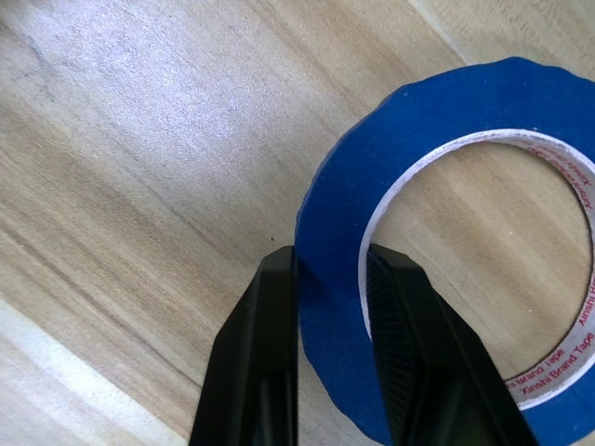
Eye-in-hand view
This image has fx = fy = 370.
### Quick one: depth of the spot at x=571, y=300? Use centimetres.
12.5 centimetres

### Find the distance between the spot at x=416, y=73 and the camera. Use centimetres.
11.4 centimetres

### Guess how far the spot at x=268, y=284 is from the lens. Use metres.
0.074 metres

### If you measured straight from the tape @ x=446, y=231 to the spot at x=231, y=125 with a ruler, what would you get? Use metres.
0.075 metres

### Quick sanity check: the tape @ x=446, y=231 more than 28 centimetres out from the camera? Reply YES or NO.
NO

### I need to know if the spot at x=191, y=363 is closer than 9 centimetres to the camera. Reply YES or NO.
NO

